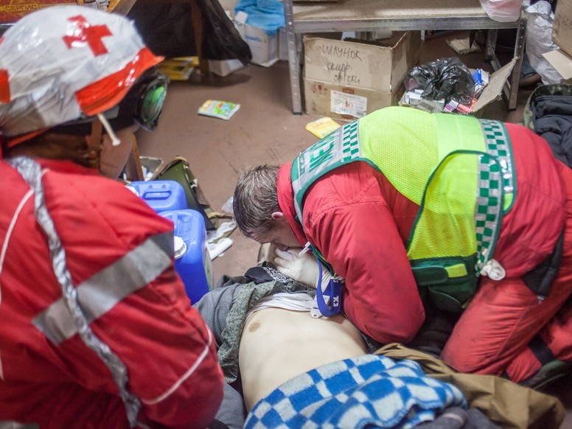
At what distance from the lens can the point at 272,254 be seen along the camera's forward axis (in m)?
1.93

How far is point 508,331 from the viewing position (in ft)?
4.81

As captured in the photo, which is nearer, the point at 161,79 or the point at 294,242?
the point at 161,79

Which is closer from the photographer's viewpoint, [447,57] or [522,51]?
[522,51]

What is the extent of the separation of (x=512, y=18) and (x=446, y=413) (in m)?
2.21

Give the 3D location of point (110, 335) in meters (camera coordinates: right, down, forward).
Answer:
(-0.28, 0.19, 0.88)

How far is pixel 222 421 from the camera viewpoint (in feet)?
4.67

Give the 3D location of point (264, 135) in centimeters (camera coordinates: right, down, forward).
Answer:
(-12, -44, 303)

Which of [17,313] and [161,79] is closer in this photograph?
[17,313]

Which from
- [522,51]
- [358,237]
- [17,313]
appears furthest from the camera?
[522,51]

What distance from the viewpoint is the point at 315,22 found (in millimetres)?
2838

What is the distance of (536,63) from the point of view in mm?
2954

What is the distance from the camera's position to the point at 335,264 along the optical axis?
145 cm

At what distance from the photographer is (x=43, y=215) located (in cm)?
82

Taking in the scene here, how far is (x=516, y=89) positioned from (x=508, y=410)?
2168 millimetres

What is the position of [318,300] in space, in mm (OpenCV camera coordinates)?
(96, 258, 1653)

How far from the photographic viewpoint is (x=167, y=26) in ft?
11.4

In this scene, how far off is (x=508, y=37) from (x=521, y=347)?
8.51 feet

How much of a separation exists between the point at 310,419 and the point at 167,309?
455 mm

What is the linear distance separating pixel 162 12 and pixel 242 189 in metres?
2.25

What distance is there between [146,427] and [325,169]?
734 millimetres

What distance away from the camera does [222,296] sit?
1750 millimetres

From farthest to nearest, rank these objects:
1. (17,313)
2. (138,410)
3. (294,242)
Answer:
(294,242), (138,410), (17,313)
